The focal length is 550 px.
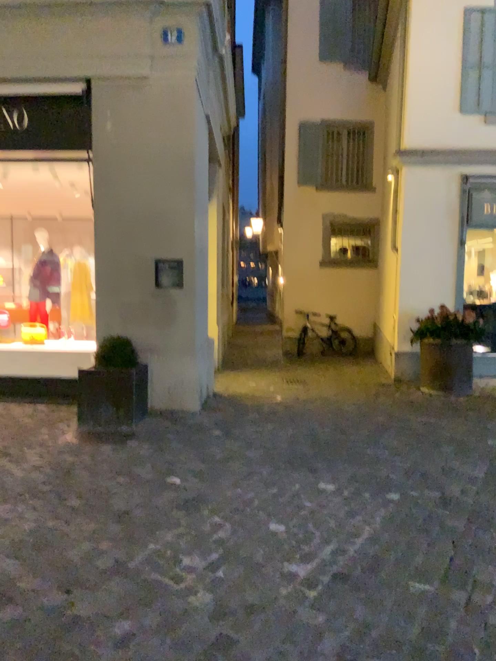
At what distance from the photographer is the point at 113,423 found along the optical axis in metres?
4.77

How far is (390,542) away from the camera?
268 centimetres

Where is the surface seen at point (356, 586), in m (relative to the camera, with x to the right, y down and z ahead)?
(0.45, 1.08, 2.26)

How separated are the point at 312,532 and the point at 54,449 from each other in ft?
7.22

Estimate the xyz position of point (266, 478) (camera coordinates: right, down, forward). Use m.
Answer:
(0.13, 1.01, 3.60)

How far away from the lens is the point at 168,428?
15.6 ft

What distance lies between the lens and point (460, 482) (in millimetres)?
3594

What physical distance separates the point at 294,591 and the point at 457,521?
1212mm

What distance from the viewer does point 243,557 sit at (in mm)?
2475

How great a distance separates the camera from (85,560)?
2463 millimetres

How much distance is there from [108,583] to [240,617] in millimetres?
590

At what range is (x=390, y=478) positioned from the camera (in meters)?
3.67

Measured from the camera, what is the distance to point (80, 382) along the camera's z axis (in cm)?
498

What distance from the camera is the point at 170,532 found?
2738mm

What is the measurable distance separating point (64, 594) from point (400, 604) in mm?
1329

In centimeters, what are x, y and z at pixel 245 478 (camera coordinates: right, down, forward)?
(-1, 101, 359)
